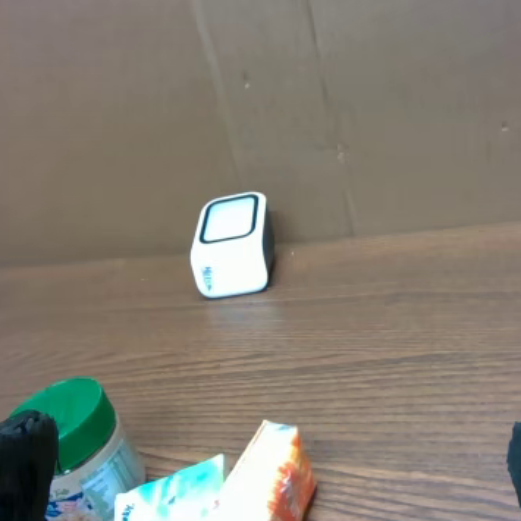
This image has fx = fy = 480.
**Question:** Assuming the fingertips can cover 10 cm in a straight line, is the teal packet at (x=170, y=504) close enough for them to reach? Format: JSON
**Answer:** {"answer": false}

**Question:** If the robot's other arm moved the jar at (x=100, y=467) into line with this gripper, toward which side of the image would it move it? Format: JSON
**Answer:** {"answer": "right"}

**Question:** Should the gripper move up or down in the image if it needs to get away from the jar at (x=100, y=467)? Format: JSON
**Answer:** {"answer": "up"}

